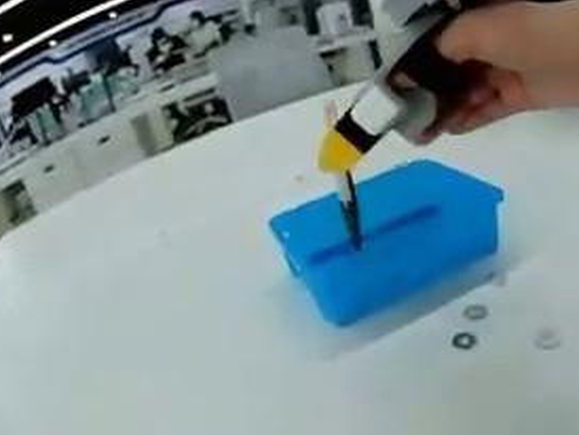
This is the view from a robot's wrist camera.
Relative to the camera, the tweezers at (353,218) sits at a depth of 0.34 m.
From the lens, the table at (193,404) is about 0.29 m away.
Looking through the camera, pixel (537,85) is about 0.20 m away.
